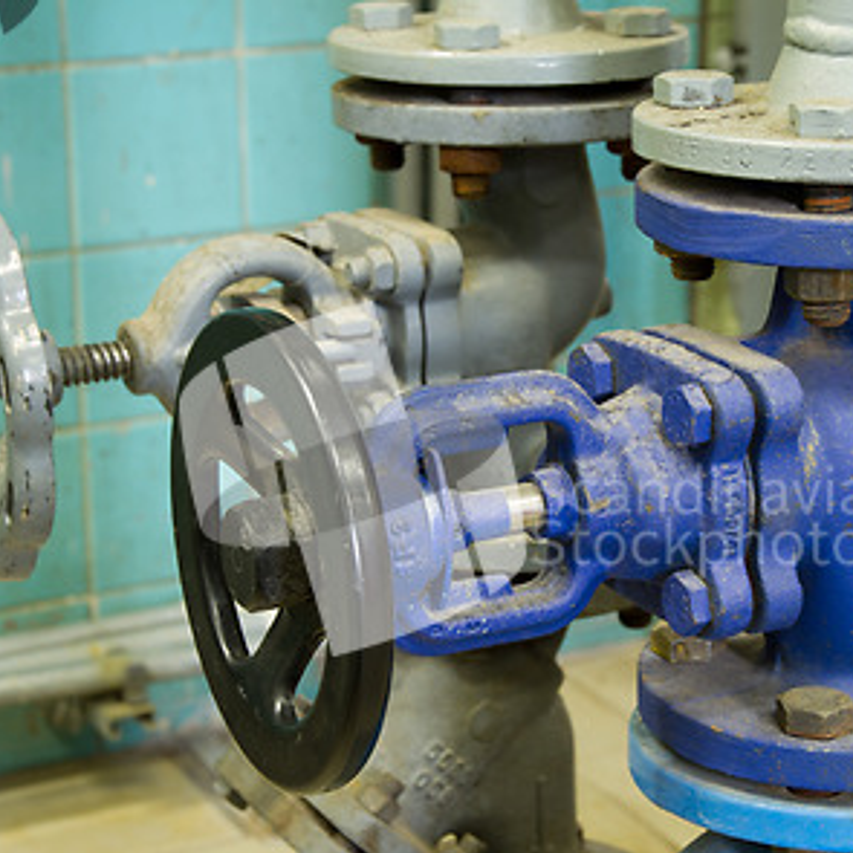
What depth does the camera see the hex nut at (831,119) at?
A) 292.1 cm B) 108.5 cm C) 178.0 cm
B
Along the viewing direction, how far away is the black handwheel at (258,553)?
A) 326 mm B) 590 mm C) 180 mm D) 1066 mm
D
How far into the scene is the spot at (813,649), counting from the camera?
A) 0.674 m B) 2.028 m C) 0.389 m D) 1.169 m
D
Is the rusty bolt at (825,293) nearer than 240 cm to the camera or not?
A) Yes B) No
A
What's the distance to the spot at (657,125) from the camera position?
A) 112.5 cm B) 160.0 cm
A
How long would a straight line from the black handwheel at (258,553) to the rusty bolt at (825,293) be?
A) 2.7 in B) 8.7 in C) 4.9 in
B
